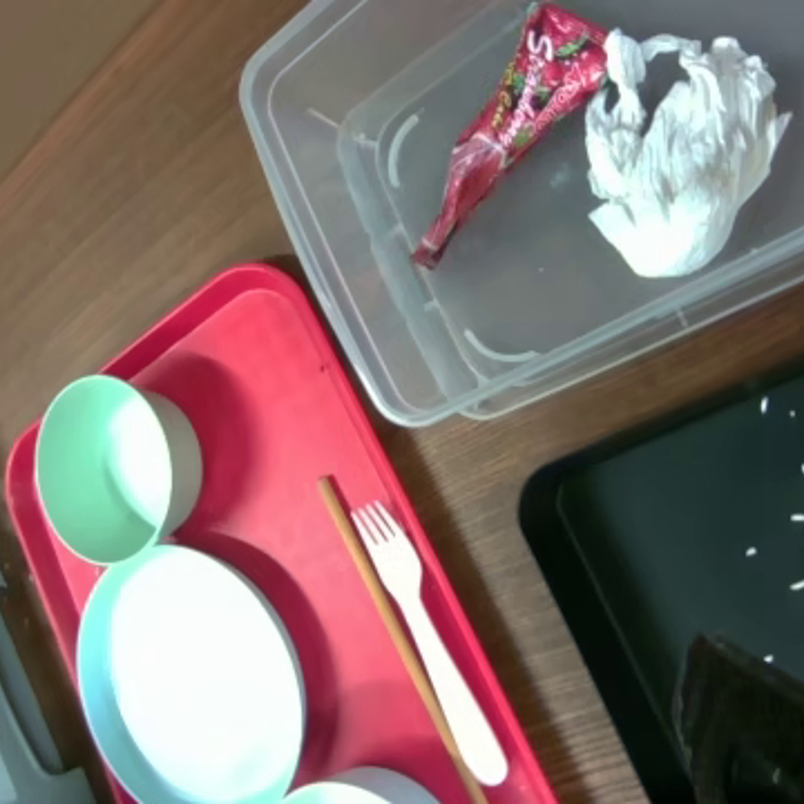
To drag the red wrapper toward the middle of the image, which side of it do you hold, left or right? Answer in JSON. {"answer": "left"}
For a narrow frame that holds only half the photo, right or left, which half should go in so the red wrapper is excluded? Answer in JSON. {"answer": "left"}
